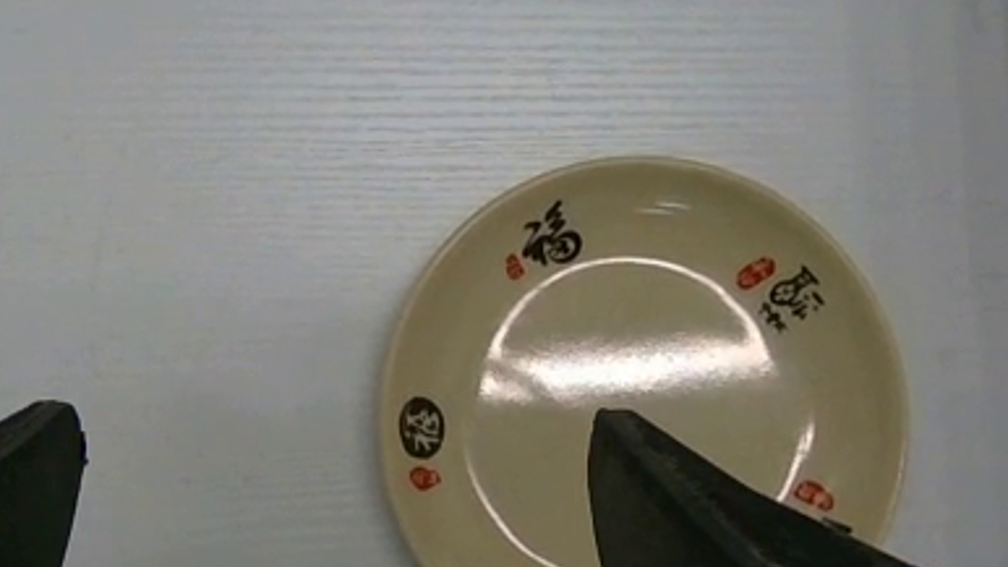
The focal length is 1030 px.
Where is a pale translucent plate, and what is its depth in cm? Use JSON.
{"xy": [664, 291], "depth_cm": 30.5}
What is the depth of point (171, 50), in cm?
31.6
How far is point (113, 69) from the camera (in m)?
0.32
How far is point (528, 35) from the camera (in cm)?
31.4
